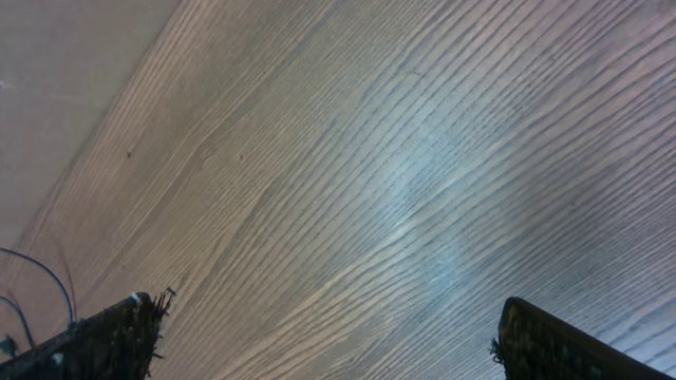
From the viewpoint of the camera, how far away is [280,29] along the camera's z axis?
36.5 centimetres

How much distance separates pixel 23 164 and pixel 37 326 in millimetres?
274

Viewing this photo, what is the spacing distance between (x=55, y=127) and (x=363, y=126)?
1.353 feet

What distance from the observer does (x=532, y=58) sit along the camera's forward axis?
278 millimetres

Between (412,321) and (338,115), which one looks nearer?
(412,321)

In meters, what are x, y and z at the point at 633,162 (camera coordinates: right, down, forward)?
(0.224, -0.020, 0.255)

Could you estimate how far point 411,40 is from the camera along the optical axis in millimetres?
314

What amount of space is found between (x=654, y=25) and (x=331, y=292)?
1.124 feet

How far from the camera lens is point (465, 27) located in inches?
11.68

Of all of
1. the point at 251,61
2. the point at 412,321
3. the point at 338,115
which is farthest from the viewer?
the point at 251,61

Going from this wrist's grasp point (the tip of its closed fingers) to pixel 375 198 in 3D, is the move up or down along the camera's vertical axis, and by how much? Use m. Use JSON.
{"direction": "up", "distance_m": 0.024}

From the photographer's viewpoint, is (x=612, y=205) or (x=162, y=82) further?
(x=162, y=82)

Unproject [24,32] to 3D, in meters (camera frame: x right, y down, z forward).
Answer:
(-0.315, -0.158, 0.345)

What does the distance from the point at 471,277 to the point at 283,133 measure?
0.759ft

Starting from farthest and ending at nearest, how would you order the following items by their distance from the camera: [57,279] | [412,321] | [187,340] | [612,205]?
[57,279], [187,340], [412,321], [612,205]

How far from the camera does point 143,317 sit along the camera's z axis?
0.08 m

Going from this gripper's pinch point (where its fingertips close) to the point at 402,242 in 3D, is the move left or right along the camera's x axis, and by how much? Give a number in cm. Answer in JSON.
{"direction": "right", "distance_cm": 6.4}

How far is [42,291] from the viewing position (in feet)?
1.76

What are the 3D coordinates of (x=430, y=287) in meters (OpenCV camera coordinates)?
(0.087, 0.091, 0.312)

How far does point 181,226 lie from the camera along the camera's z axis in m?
0.42

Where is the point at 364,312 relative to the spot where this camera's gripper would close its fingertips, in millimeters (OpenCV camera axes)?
(30, 88, 242)

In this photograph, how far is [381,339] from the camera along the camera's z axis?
1.085ft

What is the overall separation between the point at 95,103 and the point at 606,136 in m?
0.57

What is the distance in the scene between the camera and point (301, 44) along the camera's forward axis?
356mm

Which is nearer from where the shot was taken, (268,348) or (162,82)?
(268,348)

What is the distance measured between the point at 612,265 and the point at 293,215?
0.28 m

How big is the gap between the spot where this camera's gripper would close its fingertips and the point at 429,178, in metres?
0.24
